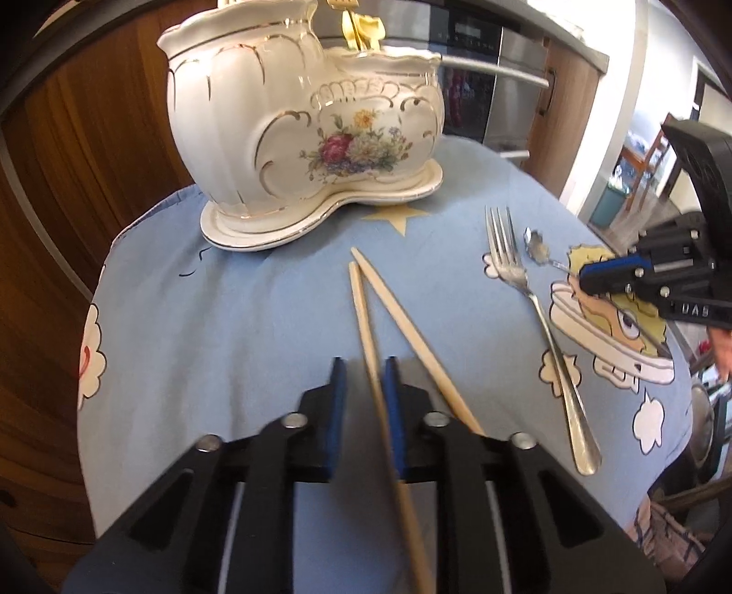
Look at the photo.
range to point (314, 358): 5 in
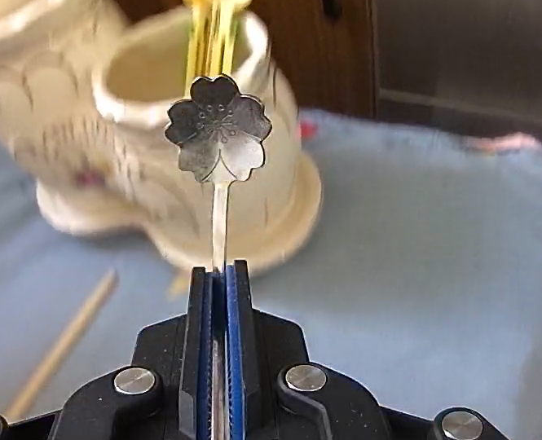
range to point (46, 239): 12 in
